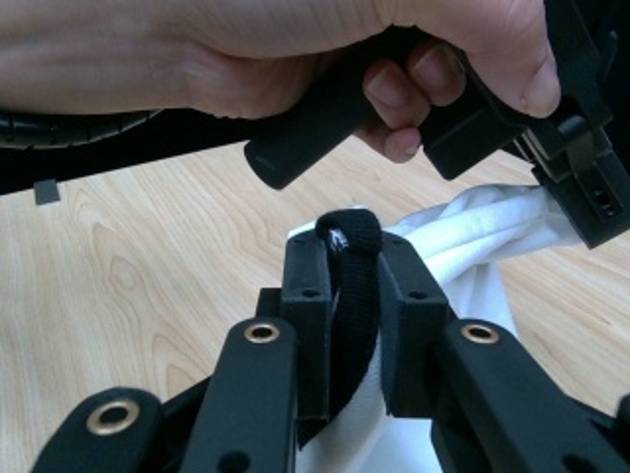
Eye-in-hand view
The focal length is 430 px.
Prompt: Out of the black strap near (351, 296) and pixel (508, 345), which is closer in?
Response: Pixel (508, 345)

Prompt: depth of pixel (420, 302)
Measure in inches.
Response: 2.9 inches

Prompt: Say the depth of pixel (544, 107). Measure in inches.
Response: 4.7 inches

Prompt: Compare the depth of pixel (164, 229) and pixel (180, 95); which is closer to the camera?
Response: Pixel (180, 95)

Prompt: Depth to pixel (286, 40), please. Measure in inches.
Response: 4.9 inches

